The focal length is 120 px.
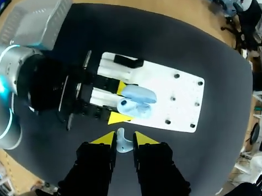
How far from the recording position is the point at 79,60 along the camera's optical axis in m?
0.276

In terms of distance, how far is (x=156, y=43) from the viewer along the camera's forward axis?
29.2cm

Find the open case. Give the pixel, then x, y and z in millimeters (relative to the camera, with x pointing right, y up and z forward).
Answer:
(136, 101), at (7, -5, 155)

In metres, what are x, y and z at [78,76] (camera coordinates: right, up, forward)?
(-0.075, 0.030, 0.152)

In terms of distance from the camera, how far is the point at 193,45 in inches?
11.84

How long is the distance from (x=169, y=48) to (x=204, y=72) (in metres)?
0.134

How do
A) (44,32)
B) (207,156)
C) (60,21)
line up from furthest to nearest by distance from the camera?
(207,156) > (60,21) > (44,32)

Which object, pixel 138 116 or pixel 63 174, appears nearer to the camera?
pixel 138 116

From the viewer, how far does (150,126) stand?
283 mm

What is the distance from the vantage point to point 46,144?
264mm

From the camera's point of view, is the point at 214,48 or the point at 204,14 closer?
the point at 214,48

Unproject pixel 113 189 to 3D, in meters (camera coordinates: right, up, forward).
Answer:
(-0.054, -0.292, 0.281)

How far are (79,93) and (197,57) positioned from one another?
0.333 metres

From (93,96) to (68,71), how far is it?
130mm

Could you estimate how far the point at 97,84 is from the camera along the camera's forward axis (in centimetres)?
16.4

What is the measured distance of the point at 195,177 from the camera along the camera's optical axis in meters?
0.301

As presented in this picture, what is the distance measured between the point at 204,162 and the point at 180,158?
0.381 feet

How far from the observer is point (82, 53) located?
0.277 metres
